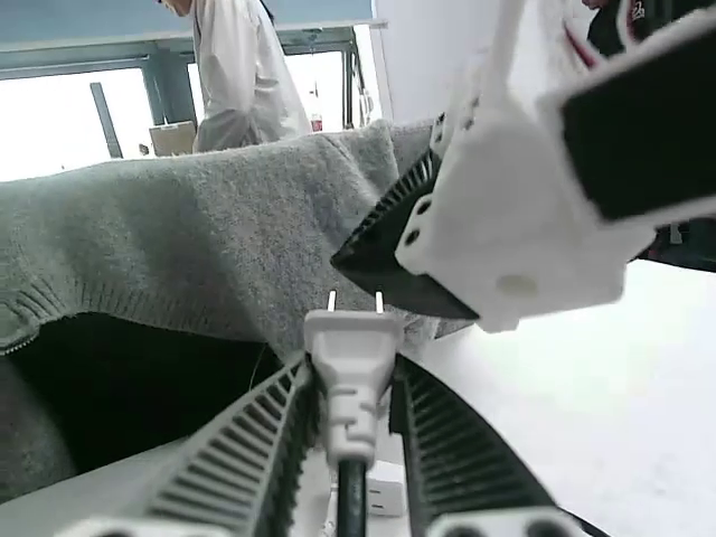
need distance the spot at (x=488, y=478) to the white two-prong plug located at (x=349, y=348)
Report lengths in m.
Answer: roughly 0.045 m
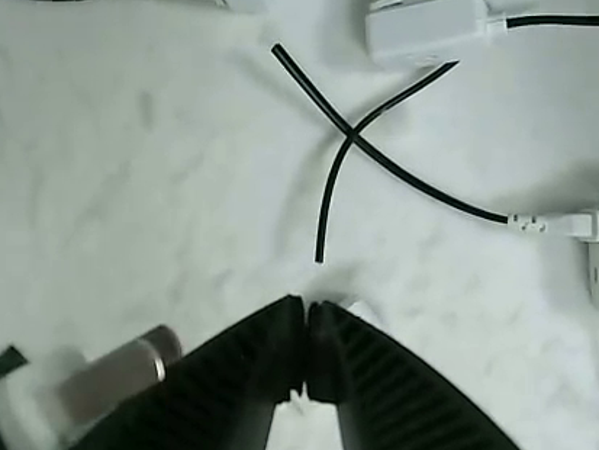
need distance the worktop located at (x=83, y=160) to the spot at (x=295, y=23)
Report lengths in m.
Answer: roughly 0.113 m
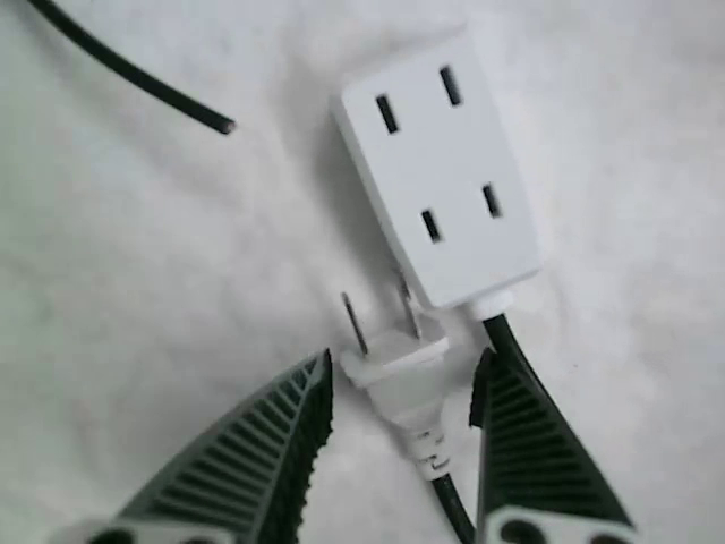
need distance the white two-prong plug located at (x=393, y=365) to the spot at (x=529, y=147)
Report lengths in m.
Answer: roughly 0.055 m
